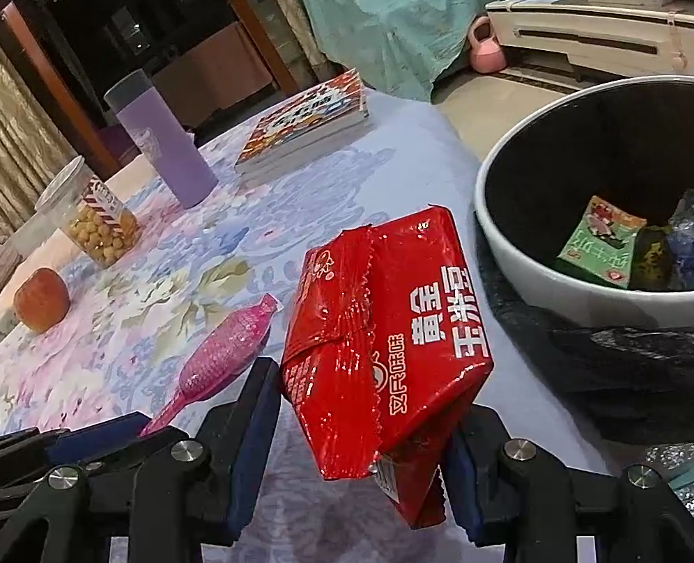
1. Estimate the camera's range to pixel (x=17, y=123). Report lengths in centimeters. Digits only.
200.9
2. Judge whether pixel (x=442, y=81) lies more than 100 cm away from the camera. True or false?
True.
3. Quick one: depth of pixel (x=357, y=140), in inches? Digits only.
16.6
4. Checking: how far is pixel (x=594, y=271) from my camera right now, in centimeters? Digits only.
22.7
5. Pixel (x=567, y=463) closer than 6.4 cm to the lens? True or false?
False.
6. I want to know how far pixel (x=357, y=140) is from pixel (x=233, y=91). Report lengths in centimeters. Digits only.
358.2
